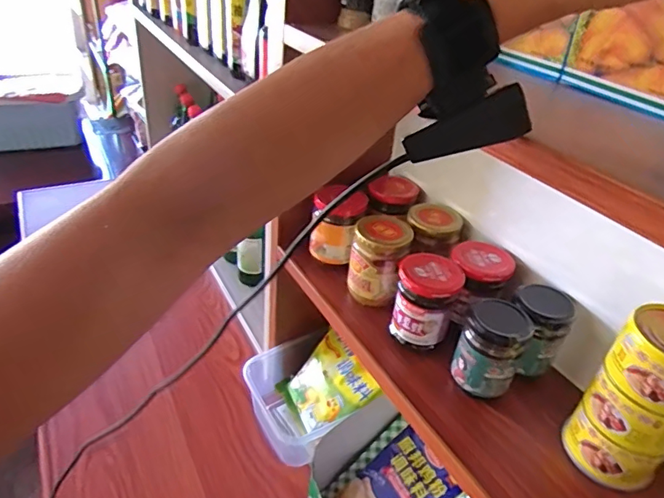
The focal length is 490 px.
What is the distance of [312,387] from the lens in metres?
0.724

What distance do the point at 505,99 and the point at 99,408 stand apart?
73.7cm

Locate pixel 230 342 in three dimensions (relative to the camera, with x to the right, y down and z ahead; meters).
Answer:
(-0.185, 0.170, 0.896)

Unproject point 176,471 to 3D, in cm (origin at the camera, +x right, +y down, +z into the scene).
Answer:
(-21.9, 31.3, 69.1)

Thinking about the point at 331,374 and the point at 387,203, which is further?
the point at 331,374

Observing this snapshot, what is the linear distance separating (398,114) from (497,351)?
0.877 feet

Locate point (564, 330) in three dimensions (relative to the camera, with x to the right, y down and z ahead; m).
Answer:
(0.219, 0.077, 0.463)

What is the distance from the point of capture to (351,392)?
2.255 ft

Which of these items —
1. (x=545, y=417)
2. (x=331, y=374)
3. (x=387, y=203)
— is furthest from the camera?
(x=331, y=374)

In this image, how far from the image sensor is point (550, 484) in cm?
41.7

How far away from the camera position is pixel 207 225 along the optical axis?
23.2 cm

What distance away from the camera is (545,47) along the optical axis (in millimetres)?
412

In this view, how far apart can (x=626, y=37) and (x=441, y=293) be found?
10.04 inches

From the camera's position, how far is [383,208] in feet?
2.056

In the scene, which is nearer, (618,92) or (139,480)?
(618,92)

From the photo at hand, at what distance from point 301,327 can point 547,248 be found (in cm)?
39.2

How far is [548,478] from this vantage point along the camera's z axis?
421mm

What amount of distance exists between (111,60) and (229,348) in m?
1.243

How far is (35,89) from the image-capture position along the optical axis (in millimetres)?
1425

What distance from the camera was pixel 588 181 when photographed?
0.262 metres

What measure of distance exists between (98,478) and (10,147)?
111.9cm

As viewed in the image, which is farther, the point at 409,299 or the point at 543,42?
the point at 409,299

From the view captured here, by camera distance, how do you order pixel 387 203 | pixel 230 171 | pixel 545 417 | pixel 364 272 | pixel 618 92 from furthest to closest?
pixel 387 203
pixel 364 272
pixel 545 417
pixel 618 92
pixel 230 171
